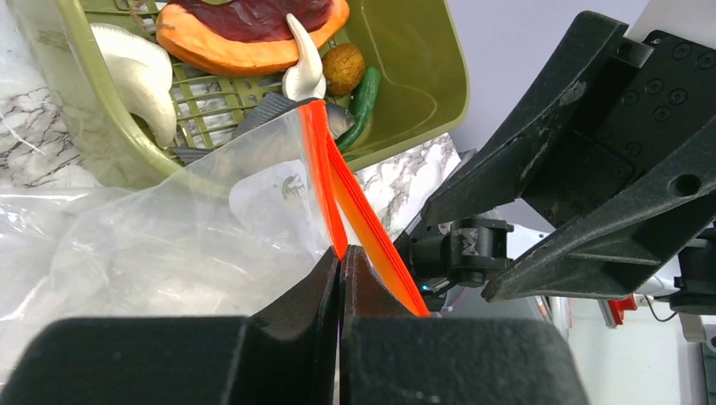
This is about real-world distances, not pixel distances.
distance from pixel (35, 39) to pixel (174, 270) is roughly 8 inches
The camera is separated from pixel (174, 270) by 12 inches.
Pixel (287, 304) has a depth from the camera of 3 inches.
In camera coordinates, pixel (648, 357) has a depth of 89 inches.
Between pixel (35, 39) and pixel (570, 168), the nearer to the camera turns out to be pixel (570, 168).
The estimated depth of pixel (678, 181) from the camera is 5 inches.
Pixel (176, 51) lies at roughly 12 inches from the camera.
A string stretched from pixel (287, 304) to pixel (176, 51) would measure 12 inches.
